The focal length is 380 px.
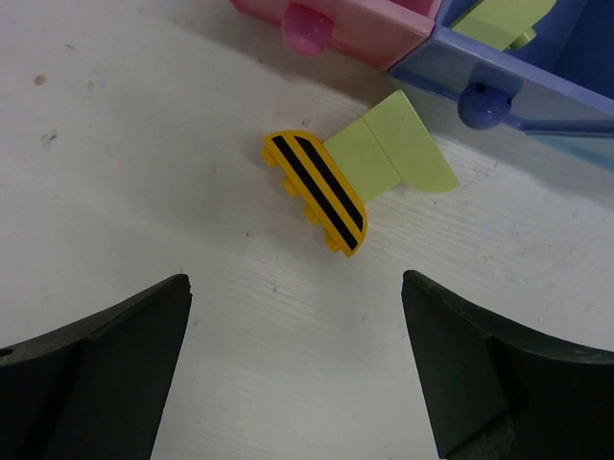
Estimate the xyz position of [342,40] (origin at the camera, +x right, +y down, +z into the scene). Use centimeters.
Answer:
(1.4, -7.9, 15.4)

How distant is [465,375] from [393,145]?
0.096 m

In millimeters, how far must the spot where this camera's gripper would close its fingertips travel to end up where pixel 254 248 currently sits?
58

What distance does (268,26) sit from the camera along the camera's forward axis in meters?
0.173

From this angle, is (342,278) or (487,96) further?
(342,278)

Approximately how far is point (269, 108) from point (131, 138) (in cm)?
7.0

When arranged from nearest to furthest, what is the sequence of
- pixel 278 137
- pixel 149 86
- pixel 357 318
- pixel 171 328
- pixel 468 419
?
pixel 468 419, pixel 171 328, pixel 278 137, pixel 149 86, pixel 357 318

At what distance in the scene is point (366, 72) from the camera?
17.7 cm

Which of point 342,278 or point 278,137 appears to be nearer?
point 278,137

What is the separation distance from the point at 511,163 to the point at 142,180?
18.6cm

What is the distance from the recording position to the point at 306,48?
0.139 metres

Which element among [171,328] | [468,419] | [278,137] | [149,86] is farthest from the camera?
[149,86]

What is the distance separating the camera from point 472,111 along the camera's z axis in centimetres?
14.4

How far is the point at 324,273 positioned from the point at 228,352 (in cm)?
7.3

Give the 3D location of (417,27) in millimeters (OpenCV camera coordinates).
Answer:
(30, -57, 103)

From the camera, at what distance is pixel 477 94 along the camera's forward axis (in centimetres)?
14.0

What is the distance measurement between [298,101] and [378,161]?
5.3 cm

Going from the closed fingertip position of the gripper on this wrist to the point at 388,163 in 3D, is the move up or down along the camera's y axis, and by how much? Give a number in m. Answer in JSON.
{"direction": "up", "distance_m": 0.048}

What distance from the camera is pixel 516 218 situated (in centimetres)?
19.4

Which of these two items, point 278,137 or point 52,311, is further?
point 52,311

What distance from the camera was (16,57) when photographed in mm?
178

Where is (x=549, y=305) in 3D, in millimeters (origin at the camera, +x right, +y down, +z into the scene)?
(132, 40, 206)

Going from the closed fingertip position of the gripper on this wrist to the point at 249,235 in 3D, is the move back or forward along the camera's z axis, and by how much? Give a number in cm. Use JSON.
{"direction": "forward", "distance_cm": 5.0}

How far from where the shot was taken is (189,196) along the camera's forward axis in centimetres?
19.4

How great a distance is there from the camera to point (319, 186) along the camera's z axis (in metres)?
0.160

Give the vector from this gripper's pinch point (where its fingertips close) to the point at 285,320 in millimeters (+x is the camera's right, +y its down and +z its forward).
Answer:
(-8, 30, 63)

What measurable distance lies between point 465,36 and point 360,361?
0.173m
